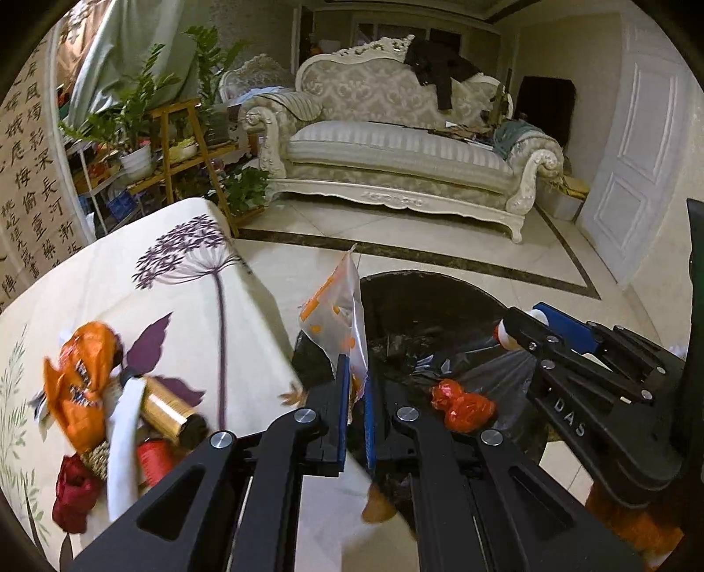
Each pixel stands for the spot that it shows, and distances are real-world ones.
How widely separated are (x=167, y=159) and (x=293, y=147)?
0.69 m

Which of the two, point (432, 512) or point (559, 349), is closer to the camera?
point (432, 512)

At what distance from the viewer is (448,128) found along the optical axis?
140.2cm

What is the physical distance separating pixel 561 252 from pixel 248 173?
206.7 centimetres

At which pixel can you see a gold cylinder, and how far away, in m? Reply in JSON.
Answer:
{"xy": [171, 411], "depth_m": 0.108}

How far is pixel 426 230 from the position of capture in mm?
1462

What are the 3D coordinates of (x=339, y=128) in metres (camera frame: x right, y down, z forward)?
(-0.087, -0.917, 1.280)

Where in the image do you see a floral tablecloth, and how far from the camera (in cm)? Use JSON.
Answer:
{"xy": [185, 281], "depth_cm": 20.3}

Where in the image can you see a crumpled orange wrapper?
[81, 387]

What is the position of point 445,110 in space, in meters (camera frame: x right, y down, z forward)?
(0.635, -1.309, 1.502)

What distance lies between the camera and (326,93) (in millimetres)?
1560

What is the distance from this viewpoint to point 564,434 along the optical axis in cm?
6.4

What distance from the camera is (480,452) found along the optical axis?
6.0cm

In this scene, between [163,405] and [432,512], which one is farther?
[163,405]

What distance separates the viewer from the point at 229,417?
13.1 centimetres

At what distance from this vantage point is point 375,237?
1380 millimetres

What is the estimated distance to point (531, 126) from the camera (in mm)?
1170

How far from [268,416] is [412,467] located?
0.10 m

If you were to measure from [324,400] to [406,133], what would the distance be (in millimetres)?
1534

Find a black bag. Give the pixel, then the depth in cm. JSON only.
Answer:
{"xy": [439, 299], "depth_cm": 35.0}

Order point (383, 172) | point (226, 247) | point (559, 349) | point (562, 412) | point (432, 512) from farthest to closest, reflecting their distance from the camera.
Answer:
point (383, 172), point (226, 247), point (559, 349), point (562, 412), point (432, 512)
